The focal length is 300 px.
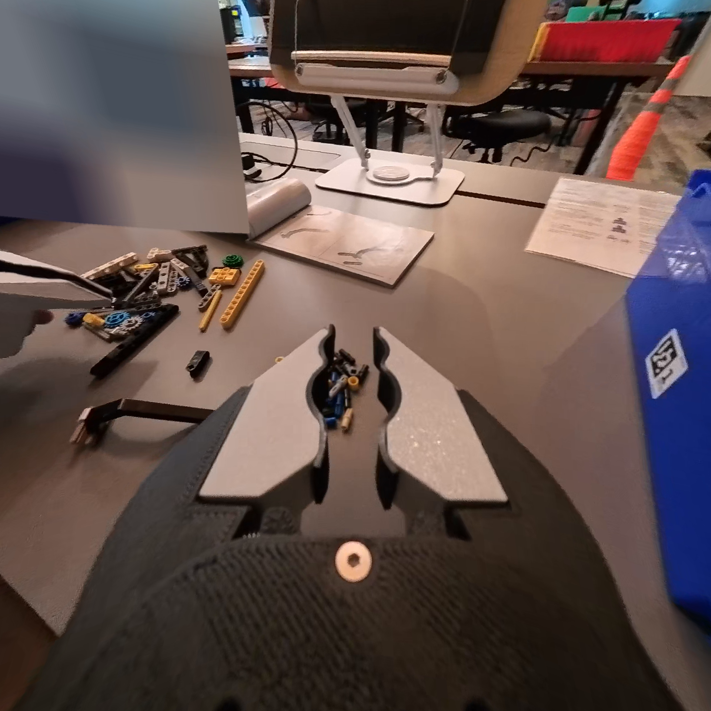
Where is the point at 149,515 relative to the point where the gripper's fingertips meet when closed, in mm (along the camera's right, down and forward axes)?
(-41, 47, -93)

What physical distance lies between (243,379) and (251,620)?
197mm

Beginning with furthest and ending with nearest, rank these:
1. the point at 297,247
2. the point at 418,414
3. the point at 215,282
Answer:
the point at 297,247 > the point at 215,282 > the point at 418,414

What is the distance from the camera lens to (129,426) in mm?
201

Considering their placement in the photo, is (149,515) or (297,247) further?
(297,247)

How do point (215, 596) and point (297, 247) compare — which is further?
point (297, 247)

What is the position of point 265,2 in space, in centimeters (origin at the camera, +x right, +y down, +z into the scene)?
(-130.3, -512.8, 432.8)

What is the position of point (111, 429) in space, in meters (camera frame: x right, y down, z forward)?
(-0.163, 0.049, 0.199)

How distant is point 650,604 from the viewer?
136 mm

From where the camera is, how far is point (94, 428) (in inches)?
7.48

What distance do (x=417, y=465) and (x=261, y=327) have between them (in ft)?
0.74

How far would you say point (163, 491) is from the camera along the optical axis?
0.06m

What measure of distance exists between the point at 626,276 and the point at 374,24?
39.4 cm

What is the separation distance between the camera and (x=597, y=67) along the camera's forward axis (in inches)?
43.10

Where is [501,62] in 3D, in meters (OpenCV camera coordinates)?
(0.150, -0.301, 0.306)

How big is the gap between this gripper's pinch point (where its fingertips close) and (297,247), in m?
0.24

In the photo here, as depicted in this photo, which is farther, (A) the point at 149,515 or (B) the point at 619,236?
(B) the point at 619,236

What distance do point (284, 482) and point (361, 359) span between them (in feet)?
0.57

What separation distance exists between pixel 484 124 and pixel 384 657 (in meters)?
2.47

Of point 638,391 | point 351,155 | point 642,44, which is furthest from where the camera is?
point 642,44

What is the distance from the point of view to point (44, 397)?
21.7 centimetres

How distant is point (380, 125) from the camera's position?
3.58 meters

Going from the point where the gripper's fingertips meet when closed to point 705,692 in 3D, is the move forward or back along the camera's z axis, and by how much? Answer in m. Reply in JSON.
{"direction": "back", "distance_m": 0.035}

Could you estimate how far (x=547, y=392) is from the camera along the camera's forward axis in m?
0.21

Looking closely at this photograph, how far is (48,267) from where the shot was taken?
20.6cm

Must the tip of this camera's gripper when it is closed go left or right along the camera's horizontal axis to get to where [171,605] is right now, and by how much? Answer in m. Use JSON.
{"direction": "left", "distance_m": 0.028}

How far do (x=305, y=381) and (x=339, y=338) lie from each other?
0.527ft
